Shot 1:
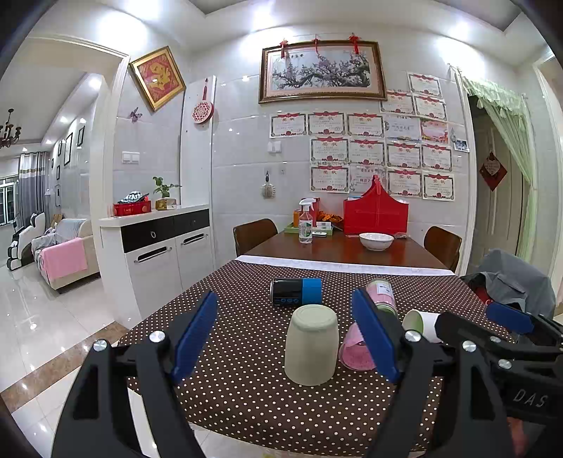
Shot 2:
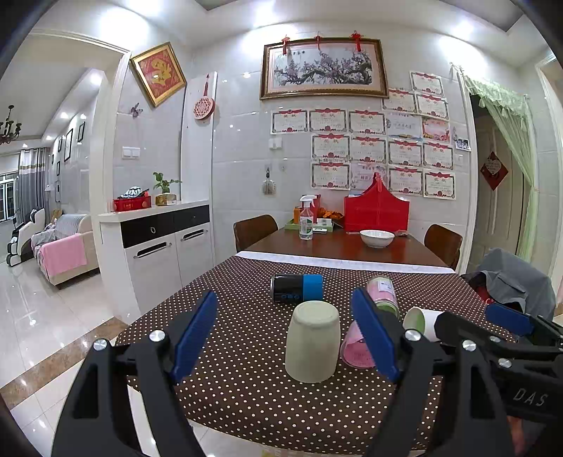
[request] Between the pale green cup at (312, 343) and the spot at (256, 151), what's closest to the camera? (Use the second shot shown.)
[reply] The pale green cup at (312, 343).
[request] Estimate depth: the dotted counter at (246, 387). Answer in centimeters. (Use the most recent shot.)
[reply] 24.6 cm.
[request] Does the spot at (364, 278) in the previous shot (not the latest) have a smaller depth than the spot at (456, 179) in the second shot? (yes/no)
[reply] Yes.
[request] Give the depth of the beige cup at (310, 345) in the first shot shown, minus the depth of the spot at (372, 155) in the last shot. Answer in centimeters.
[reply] -110.8 cm.
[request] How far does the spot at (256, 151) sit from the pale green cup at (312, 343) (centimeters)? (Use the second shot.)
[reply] 157.4 cm.
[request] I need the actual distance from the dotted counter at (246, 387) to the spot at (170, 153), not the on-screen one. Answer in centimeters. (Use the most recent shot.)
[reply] 192.0 cm.
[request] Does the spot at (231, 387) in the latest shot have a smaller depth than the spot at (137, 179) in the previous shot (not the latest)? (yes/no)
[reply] Yes.
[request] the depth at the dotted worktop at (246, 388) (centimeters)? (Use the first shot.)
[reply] 25.1 cm.
